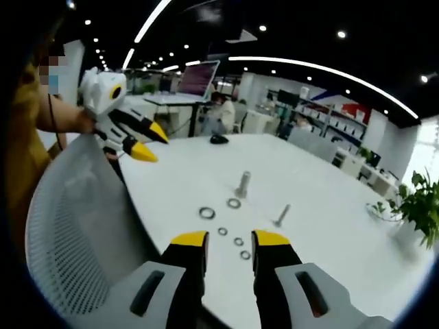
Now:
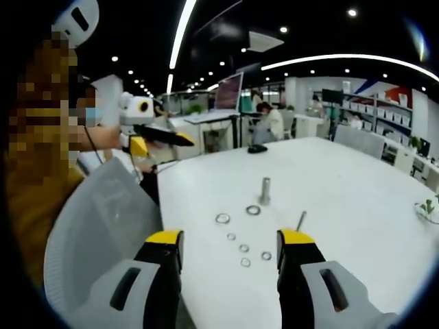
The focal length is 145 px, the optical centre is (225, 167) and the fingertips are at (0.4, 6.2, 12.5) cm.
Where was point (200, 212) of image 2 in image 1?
[181, 205]
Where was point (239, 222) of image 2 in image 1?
[224, 215]
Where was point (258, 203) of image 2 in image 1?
[236, 196]
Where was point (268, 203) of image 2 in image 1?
[245, 196]
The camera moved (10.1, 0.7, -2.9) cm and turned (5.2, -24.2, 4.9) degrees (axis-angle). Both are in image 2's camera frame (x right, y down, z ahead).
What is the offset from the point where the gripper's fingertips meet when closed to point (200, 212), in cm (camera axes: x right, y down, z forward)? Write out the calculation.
Match in image 1: (181, 205)
Lens distortion: small
With the camera's turn undone = (181, 205) rotated by (-5.2, 24.2, -4.9) degrees = (247, 219)
Parallax in x = 247 - 200 = 47 px
Pixels from centre = 247 - 225 = 22 px
Depth = (focal length * move right - pixels from centre * move ahead) / parallax = (145 * 10.1 - 22 * (-2.9)) / 47 = (1464.5 - (-63.8)) / 47 = 1528.3 / 47 = 32.5 cm
Right of the camera ≈ -5.8 cm
Down from the camera ≈ 10.7 cm
Offset = (right, down, depth) - fingertips = (-5.8, 10.7, 32.5) - (0.4, 6.2, 12.5) = (-6.2, 4.5, 20.0) cm
Between the fingers? no
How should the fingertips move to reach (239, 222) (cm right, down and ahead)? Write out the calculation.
Match in image 1: (224, 215)
Lens distortion: small
With the camera's turn undone = (224, 215) rotated by (-5.2, 24.2, -4.9) degrees = (296, 233)
Parallax in x = 296 - 239 = 57 px
Pixels from centre = 296 - 225 = 71 px
Depth = (focal length * move right - pixels from centre * move ahead) / parallax = (145 * 10.1 - 71 * (-2.9)) / 57 = (1464.5 - (-205.9)) / 57 = 1670.4 / 57 = 29.3 cm
Right of the camera ≈ 3.0 cm
Down from the camera ≈ 11.7 cm
Offset = (right, down, depth) - fingertips = (3.0, 11.7, 29.3) - (0.4, 6.2, 12.5) = (2.6, 5.5, 16.8) cm
Between the fingers? no
